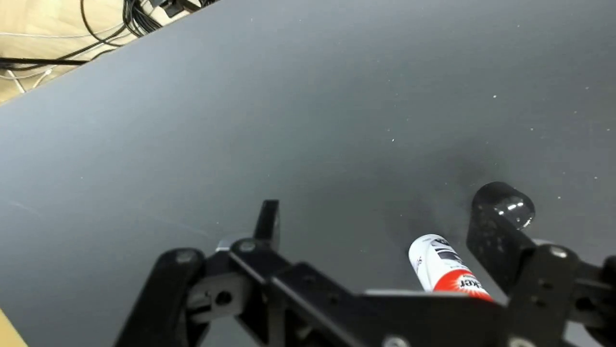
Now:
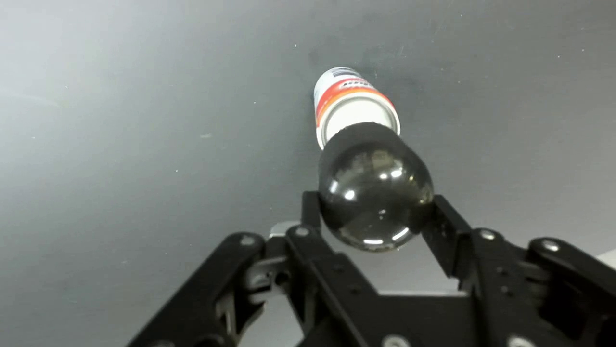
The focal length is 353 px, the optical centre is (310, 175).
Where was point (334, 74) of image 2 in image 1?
[434, 247]
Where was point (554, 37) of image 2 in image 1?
[598, 231]
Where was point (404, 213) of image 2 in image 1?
moved
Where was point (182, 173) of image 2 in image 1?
hidden
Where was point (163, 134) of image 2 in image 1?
hidden
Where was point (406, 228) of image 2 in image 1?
moved
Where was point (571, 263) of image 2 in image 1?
on the gripper
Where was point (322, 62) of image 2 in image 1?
[419, 228]
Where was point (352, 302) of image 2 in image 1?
on the gripper
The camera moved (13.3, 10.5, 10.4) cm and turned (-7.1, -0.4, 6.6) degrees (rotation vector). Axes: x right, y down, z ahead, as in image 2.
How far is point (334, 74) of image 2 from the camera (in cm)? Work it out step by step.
Same point in image 1: (434, 247)
Lens distortion: small
Without the rotation = (434, 247) rotated by (7.1, 0.4, -6.6) degrees = (440, 188)
Parallax in y = 188 - 74 = 114 px
Pixels from centre = 188 - 175 = 13 px
Depth = (focal length · move down - pixels from centre · move ahead) / parallax = (353 · 10.5 - 13 · 10.4) / 114 = (3706.5 - 135.2) / 114 = 3571.3 / 114 = 31.3 cm
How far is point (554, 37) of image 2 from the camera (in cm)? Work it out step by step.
Same point in image 1: (598, 231)
Lens distortion: small
Without the rotation = (598, 231) rotated by (7.1, 0.4, -6.6) degrees = (602, 154)
Parallax in y = 154 - 37 = 117 px
Pixels from centre = 154 - 175 = -21 px
Depth = (focal length · move down - pixels from centre · move ahead) / parallax = (353 · 10.5 - (-21) · 10.4) / 117 = (3706.5 - (-218.4)) / 117 = 3924.9 / 117 = 33.5 cm
